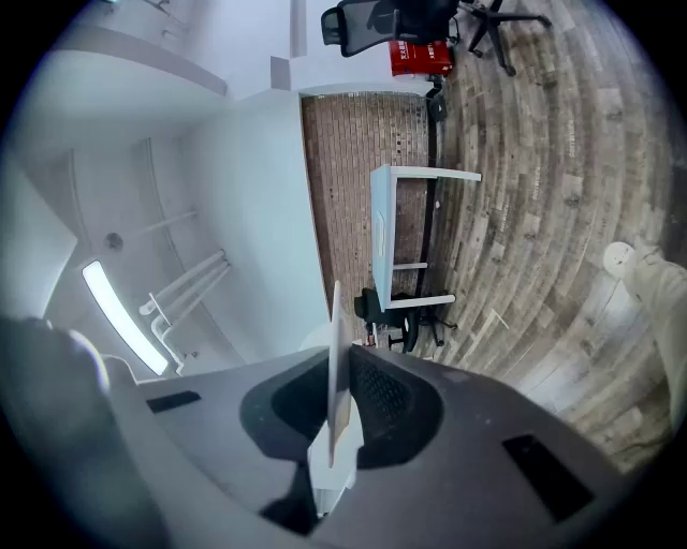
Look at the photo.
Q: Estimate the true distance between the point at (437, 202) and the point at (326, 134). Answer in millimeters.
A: 1490 mm
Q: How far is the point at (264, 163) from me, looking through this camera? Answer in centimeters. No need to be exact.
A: 153 cm
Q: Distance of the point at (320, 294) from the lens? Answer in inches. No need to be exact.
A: 94 in
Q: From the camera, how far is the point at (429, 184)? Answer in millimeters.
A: 1685 mm
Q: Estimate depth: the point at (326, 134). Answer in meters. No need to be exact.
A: 1.48 m
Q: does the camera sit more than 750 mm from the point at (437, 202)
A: yes
